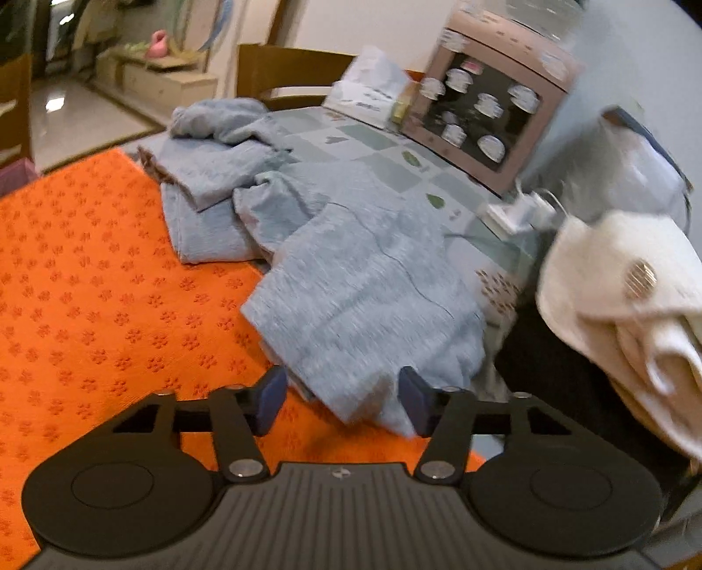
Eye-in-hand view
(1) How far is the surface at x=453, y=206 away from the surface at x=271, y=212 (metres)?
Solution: 0.334
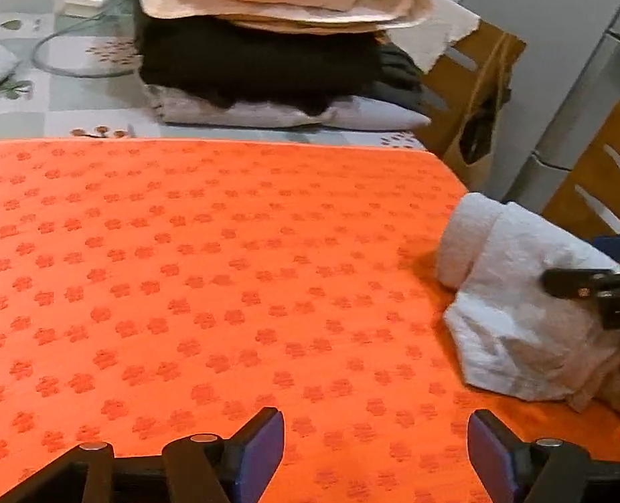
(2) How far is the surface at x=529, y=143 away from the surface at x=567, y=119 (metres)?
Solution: 0.125
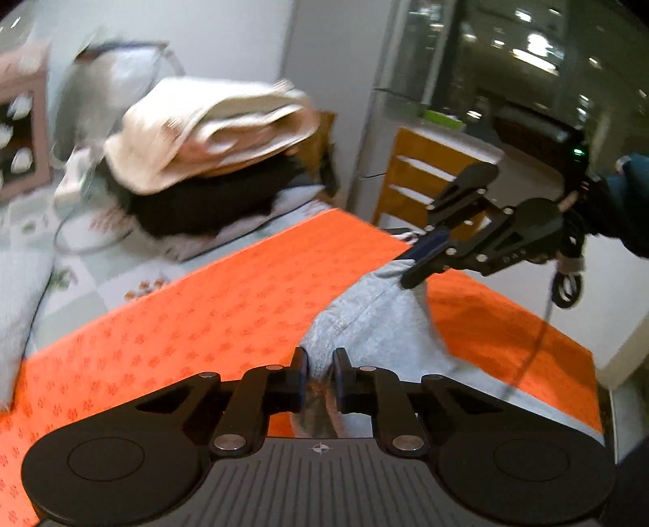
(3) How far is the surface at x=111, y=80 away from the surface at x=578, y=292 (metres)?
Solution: 0.806
